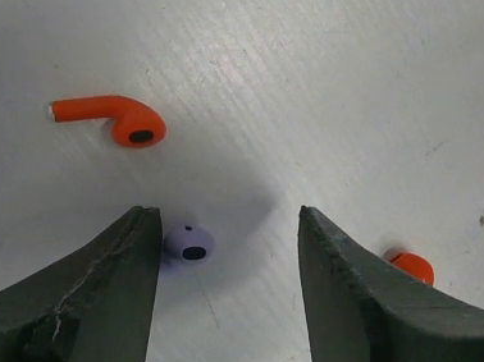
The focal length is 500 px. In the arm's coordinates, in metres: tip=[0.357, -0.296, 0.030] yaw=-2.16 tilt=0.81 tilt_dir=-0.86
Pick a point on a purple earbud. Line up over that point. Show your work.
Purple earbud: pixel (188, 244)
Spot straight below the gripper: (218, 210)
Gap right in the picture ≈ -0.011 m
Gap up in the picture ≈ -0.009 m
Picture right, in the arm's axes = (cos(yaw), sin(yaw)) = (cos(-2.16), sin(-2.16)) = (-0.556, -0.831)
Picture up, in the arm's axes = (-sin(yaw), cos(yaw)) = (0.831, -0.556)
Move = gap right · picture right + gap up · picture up = -0.011 · (-0.556, -0.831) + (-0.009) · (0.831, -0.556) = (-0.001, 0.014) m
Target = tip + move = (0.357, -0.296) + (-0.001, 0.014) = (0.356, -0.282) m
Distance to move = √((-0.001)² + 0.014²) = 0.014 m
Lined up already (within 0.02 m)? 0.014 < 0.02, so yes
